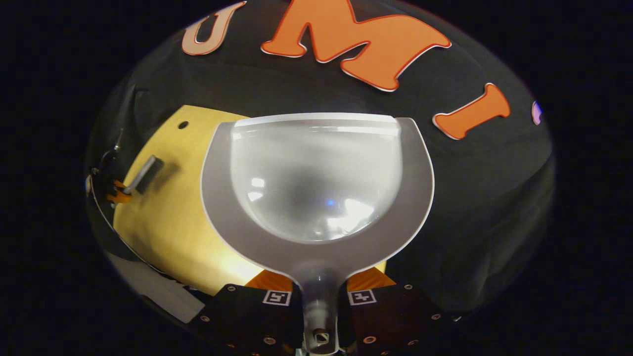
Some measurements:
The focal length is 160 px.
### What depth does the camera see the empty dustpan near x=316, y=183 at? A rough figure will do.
16 cm

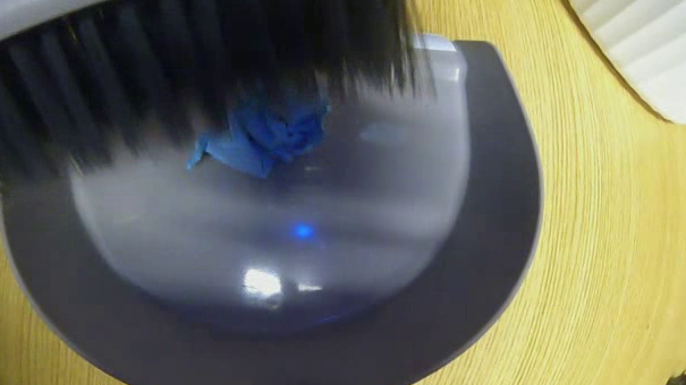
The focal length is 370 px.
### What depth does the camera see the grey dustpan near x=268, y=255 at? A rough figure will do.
16 cm

